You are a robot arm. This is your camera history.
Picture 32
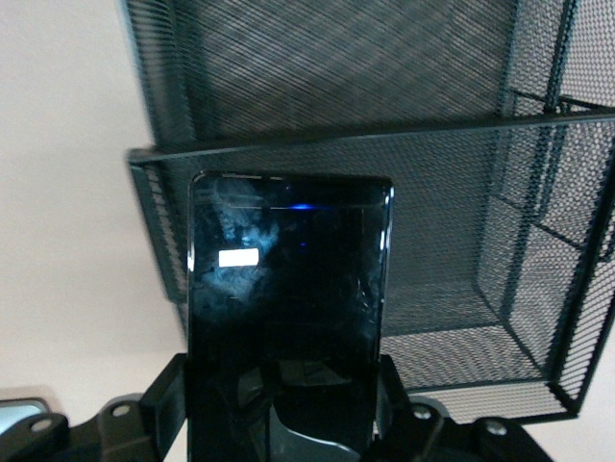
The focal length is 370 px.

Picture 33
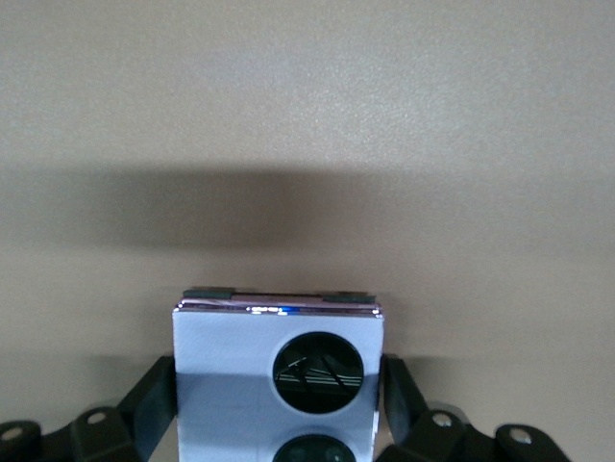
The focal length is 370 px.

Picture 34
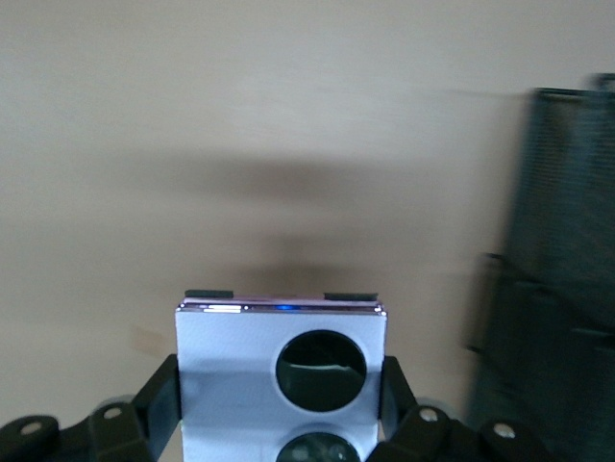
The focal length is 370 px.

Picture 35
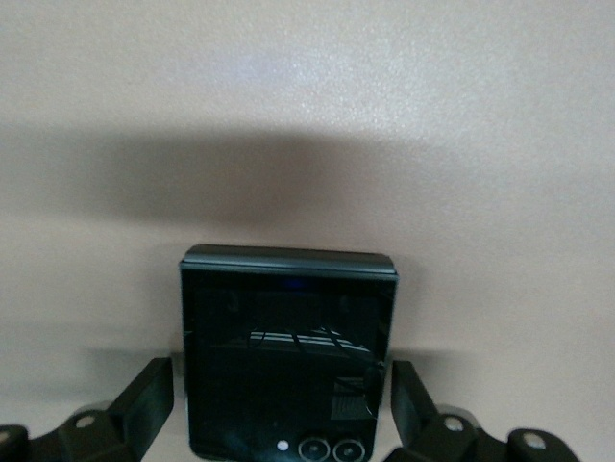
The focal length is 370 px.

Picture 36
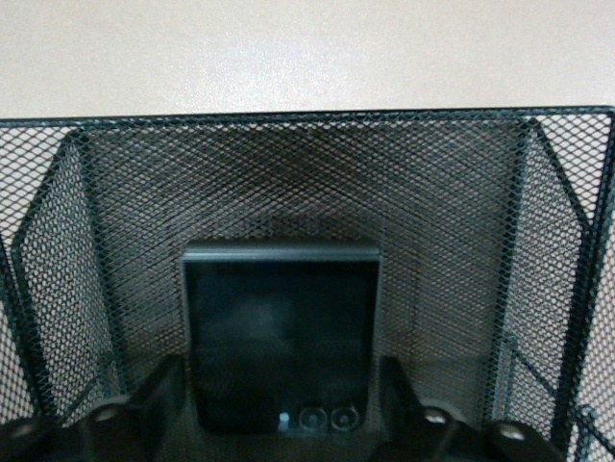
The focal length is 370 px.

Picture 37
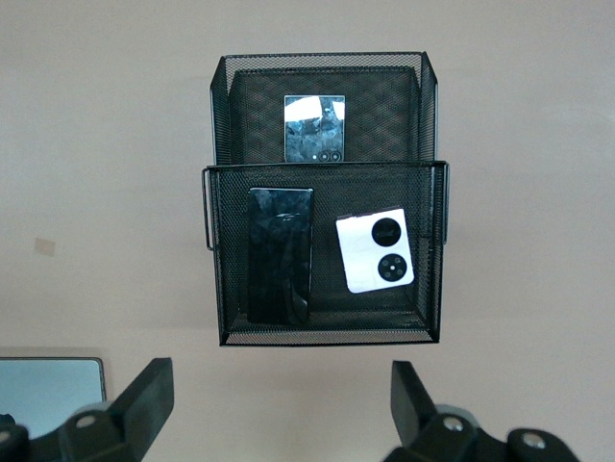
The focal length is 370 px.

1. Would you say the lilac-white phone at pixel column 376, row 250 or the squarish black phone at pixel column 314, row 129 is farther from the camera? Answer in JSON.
{"value": "squarish black phone"}
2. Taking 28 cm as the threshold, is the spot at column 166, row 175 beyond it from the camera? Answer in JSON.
{"value": true}
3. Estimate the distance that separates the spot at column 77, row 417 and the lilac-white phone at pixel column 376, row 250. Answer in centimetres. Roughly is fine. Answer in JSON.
{"value_cm": 33}
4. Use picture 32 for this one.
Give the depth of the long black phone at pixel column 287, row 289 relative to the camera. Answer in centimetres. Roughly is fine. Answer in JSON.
{"value_cm": 13}
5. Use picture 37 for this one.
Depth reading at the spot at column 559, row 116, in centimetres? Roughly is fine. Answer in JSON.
{"value_cm": 52}
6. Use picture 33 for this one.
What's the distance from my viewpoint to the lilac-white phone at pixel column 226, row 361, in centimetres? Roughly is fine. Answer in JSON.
{"value_cm": 13}
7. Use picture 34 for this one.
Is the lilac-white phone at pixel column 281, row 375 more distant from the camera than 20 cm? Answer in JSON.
{"value": false}
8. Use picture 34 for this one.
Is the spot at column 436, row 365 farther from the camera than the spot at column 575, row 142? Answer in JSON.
{"value": true}
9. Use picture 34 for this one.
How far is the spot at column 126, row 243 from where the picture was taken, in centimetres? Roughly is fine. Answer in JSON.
{"value_cm": 31}
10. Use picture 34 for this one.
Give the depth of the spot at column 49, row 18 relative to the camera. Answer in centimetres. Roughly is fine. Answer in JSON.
{"value_cm": 27}
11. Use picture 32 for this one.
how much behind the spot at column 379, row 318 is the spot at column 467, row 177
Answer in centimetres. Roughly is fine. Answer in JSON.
{"value_cm": 20}
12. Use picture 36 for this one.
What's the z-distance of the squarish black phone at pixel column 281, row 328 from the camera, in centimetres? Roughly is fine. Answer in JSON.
{"value_cm": 16}
